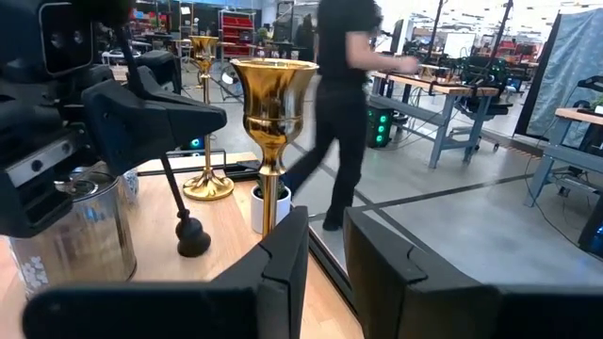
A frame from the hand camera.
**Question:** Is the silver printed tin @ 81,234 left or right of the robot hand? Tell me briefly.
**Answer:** The silver printed tin @ 81,234 lies to the gripper's left.

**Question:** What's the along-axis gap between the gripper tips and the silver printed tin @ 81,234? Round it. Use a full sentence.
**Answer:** The approach-axis offset between the TCP and the silver printed tin @ 81,234 is 0.08 meters.

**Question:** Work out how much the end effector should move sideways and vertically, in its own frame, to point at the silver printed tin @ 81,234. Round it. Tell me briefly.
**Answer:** Move 0.16 meters left and 0.06 meters down.

